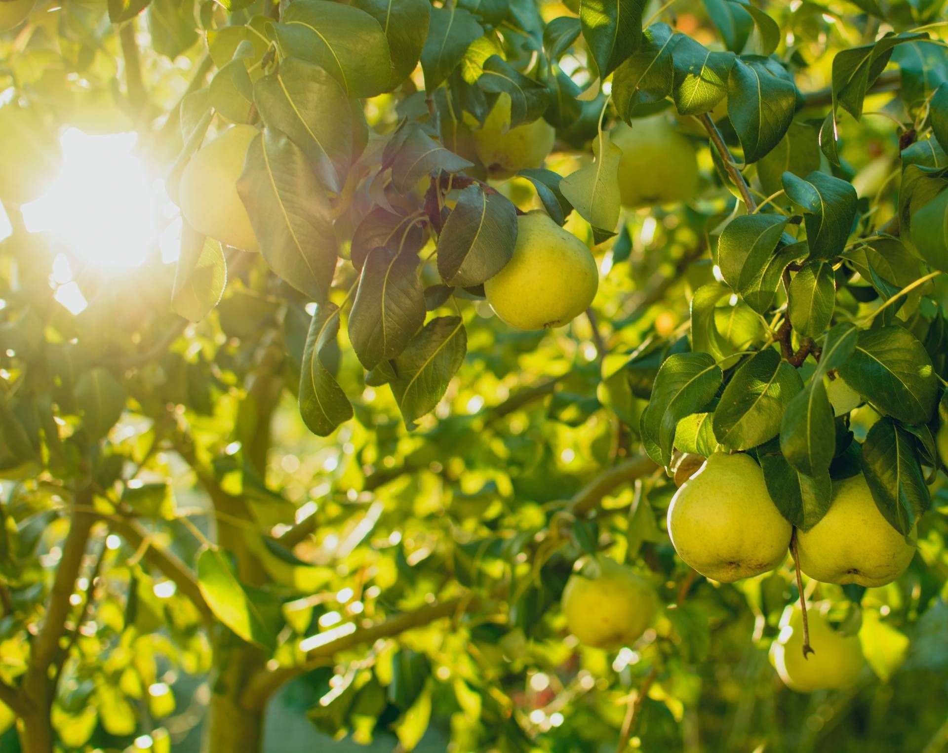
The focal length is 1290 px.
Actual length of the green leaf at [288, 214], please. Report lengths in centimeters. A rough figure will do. It's about 10 centimeters long.
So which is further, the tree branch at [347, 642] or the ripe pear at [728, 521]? Farther: the tree branch
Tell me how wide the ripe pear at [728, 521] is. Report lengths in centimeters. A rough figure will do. Looks like 7 centimeters.
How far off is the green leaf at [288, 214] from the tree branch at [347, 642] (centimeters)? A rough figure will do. It comes to 82 centimeters.
